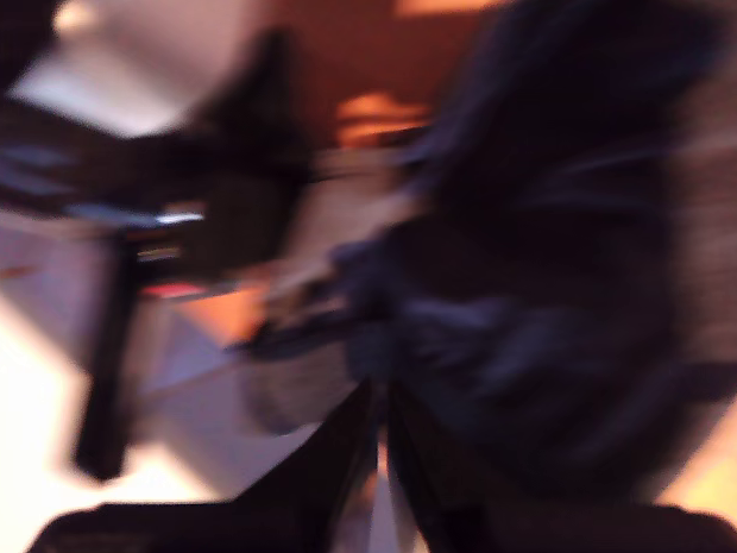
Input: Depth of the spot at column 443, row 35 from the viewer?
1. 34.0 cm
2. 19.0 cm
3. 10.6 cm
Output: 2
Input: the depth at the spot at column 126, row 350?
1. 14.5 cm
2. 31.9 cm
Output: 1
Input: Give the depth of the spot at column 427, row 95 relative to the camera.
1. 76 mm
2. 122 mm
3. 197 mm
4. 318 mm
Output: 3
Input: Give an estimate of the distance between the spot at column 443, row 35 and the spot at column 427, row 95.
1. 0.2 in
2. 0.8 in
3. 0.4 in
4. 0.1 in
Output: 2
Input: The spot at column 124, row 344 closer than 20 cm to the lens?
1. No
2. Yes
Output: 2
